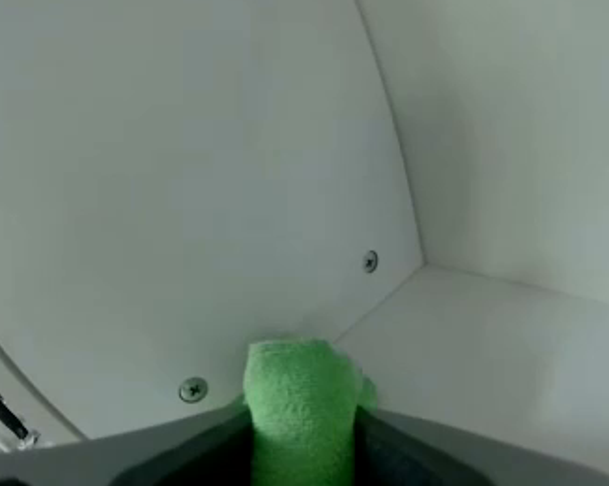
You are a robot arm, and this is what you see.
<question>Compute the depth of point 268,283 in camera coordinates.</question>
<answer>Maybe 147 mm.</answer>
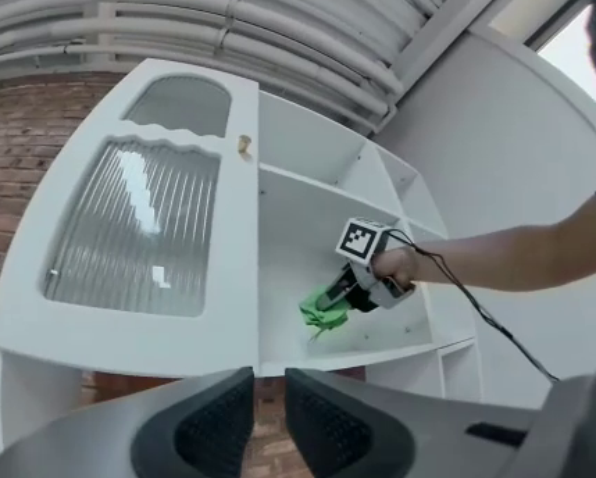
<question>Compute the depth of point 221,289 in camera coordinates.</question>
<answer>Maybe 212 mm.</answer>
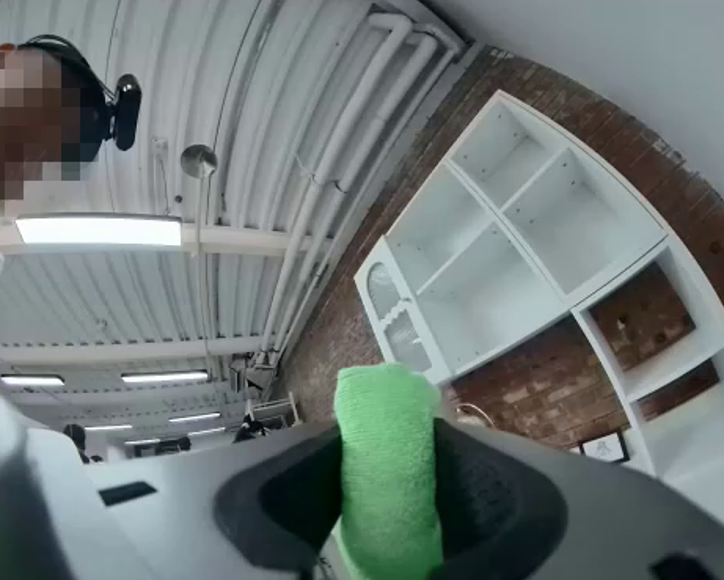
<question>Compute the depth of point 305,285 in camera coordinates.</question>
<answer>Maybe 2238 mm.</answer>
